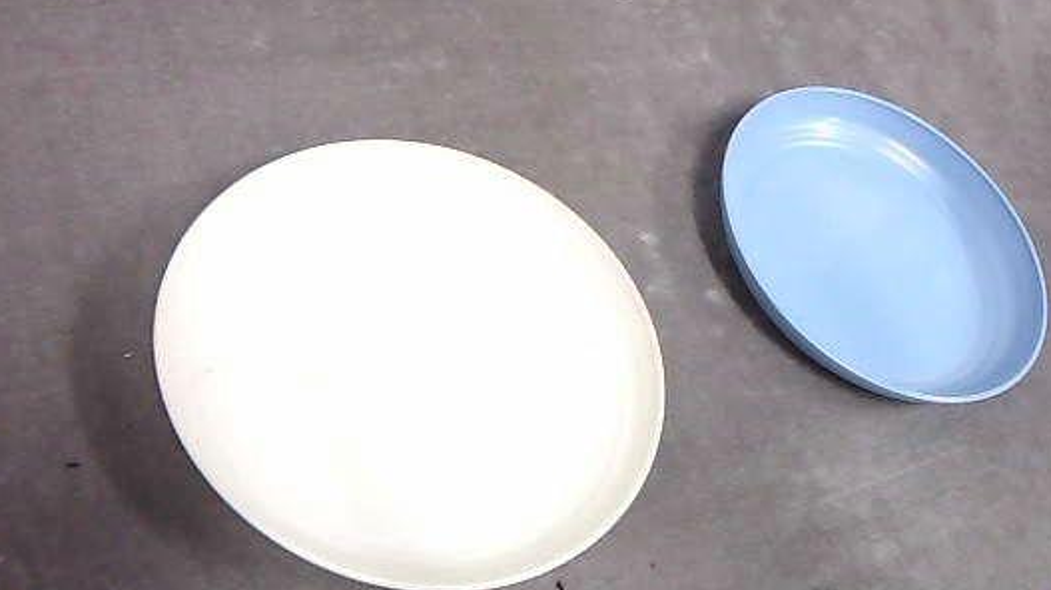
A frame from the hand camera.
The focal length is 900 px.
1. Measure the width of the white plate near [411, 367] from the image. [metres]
Something like 0.201 metres.
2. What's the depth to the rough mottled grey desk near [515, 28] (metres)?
About 0.491 metres.
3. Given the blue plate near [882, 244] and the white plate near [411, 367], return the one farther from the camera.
I'd go with the blue plate.
